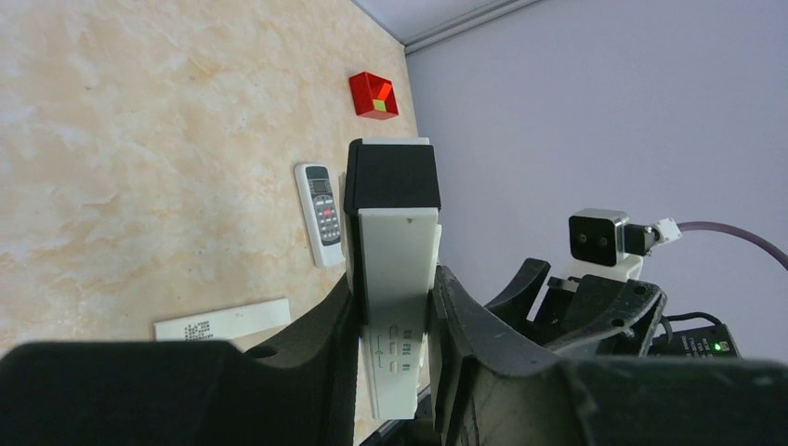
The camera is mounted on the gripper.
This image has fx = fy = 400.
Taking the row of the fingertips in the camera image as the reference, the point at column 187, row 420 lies below it.
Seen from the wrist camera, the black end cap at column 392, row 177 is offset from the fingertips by 0.2 centimeters left.
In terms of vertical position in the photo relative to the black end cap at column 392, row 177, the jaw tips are further down.
